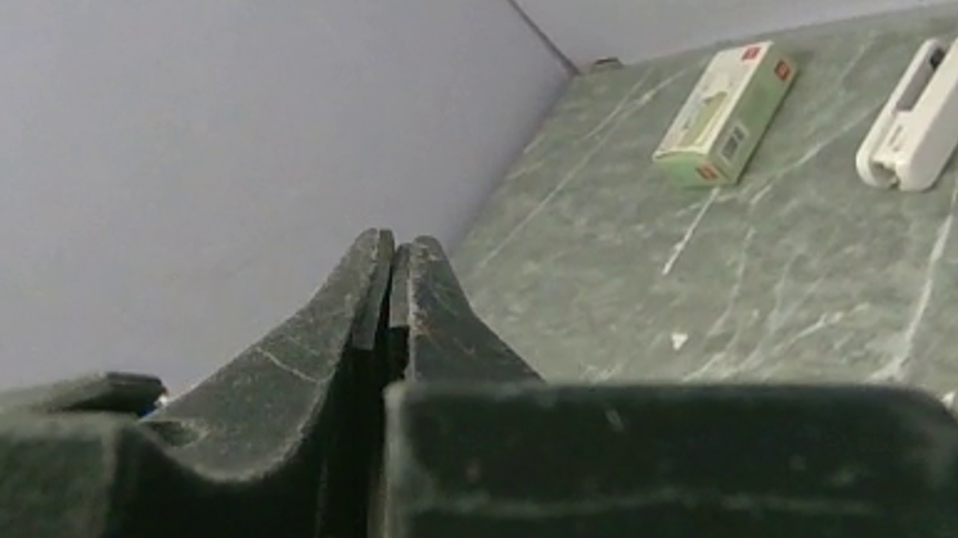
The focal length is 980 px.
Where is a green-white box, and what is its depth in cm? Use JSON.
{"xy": [708, 145], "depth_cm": 66.7}
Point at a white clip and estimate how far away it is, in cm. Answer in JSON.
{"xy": [946, 83], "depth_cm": 55.5}
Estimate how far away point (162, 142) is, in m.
0.802
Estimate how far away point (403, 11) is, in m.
0.924
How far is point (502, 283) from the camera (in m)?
0.803
